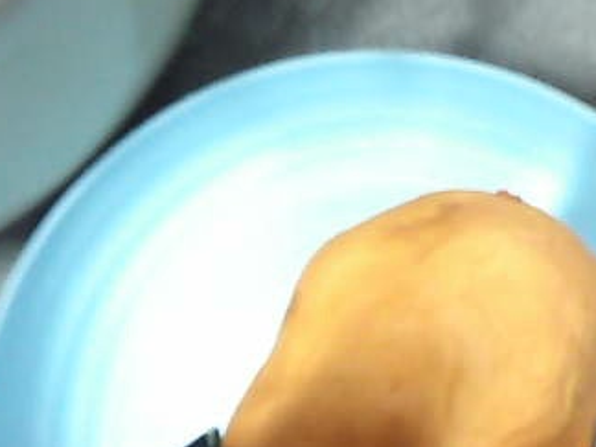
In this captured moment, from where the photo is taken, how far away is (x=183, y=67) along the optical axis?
0.814ft

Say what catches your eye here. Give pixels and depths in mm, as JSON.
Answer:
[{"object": "light blue plate", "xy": [131, 297], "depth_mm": 235}, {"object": "orange-brown potato", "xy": [416, 440], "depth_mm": 106}]

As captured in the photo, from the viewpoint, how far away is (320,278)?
12.6 centimetres

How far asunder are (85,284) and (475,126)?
113mm

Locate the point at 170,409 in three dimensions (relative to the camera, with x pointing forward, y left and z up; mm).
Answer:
(231, 35, -51)

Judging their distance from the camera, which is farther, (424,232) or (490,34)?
(490,34)

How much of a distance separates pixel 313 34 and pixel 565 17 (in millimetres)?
69

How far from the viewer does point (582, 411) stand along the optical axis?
0.112 metres

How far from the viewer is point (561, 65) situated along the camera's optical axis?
0.217 metres

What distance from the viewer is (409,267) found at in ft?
0.388

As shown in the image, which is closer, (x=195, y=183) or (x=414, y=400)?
(x=414, y=400)

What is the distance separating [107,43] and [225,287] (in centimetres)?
7.2

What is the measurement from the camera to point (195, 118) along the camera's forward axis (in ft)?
0.725

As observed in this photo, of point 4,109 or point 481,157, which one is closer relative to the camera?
point 4,109

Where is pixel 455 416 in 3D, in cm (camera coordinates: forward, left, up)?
(10.6, -2.1, -2.6)

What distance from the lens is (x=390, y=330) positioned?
0.372ft

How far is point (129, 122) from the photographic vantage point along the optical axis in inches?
9.69

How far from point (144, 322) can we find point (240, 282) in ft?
0.096
